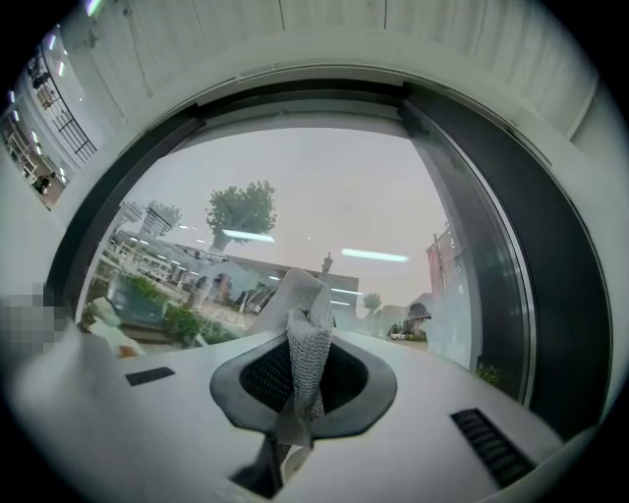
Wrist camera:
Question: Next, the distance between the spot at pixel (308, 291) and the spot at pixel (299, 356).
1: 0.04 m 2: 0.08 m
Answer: 1

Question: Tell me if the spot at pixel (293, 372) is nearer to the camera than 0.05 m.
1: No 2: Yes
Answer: 1

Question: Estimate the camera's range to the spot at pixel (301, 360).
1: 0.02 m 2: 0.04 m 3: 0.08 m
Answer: 3

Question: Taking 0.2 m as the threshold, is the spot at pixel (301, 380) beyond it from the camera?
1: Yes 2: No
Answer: 2

